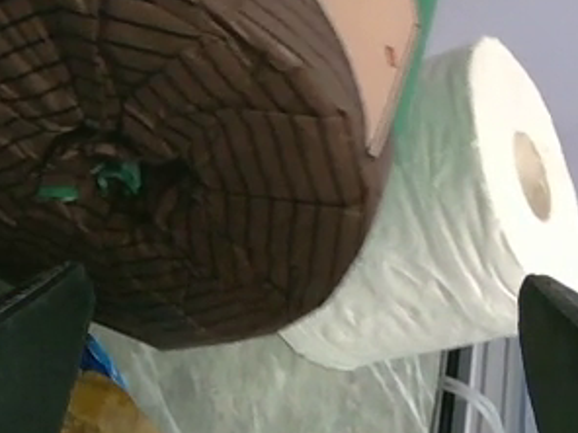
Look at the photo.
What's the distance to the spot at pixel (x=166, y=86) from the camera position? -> Approx. 14.3 centimeters.
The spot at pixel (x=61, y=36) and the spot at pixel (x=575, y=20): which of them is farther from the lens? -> The spot at pixel (x=575, y=20).
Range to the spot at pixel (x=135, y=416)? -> Approx. 17.6 centimeters.
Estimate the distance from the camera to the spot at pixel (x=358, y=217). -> Approx. 15.5 centimeters.
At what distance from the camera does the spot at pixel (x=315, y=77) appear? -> Approx. 13.7 centimeters.
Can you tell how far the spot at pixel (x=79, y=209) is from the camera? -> Approx. 17.4 centimeters.
